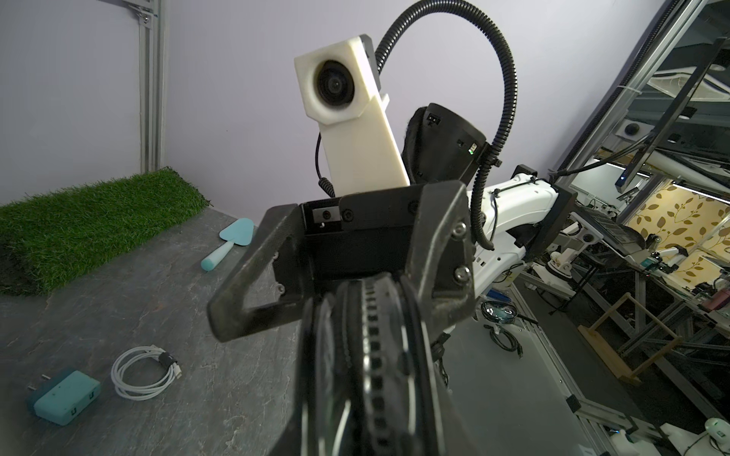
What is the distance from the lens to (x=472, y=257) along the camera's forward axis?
10.5 centimetres

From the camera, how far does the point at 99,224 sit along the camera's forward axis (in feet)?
1.530

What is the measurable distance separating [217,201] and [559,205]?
0.823 meters

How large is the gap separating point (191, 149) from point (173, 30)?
0.257 m

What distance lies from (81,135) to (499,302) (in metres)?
1.157

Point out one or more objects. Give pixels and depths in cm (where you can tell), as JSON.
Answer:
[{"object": "coiled white cable", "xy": [143, 372]}, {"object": "case", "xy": [367, 375], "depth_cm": 6.3}, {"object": "loose teal adapter", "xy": [65, 396], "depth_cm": 29.4}]

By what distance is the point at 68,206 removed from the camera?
474mm

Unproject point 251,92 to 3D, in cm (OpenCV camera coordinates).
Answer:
(-29.2, -31.0, 64.0)

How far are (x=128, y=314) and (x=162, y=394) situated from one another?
0.484 ft

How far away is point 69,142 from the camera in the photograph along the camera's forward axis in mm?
521

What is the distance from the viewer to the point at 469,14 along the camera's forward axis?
155mm

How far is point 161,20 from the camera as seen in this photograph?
0.580 metres

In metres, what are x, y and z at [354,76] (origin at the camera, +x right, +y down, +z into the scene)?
(-0.006, -0.061, 0.114)

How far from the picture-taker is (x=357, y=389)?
0.063 m

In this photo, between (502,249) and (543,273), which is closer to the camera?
(502,249)

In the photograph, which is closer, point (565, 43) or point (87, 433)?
point (87, 433)

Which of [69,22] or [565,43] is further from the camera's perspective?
[565,43]

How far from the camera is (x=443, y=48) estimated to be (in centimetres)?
57.9
